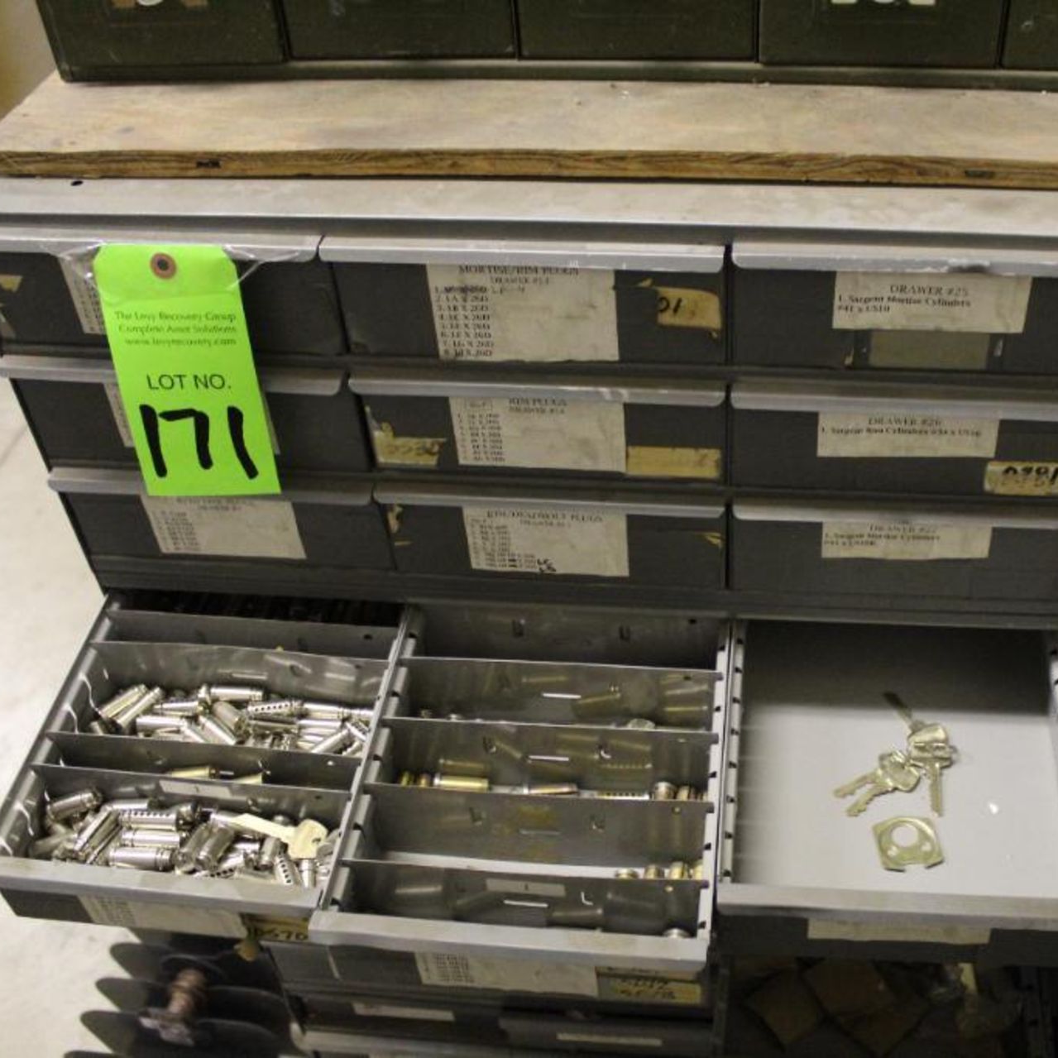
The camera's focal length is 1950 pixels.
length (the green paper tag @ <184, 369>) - 12.9 cm
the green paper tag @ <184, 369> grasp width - 6.7 cm
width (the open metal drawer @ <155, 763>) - 19.4 cm
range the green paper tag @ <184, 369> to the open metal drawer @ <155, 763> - 24.3 cm
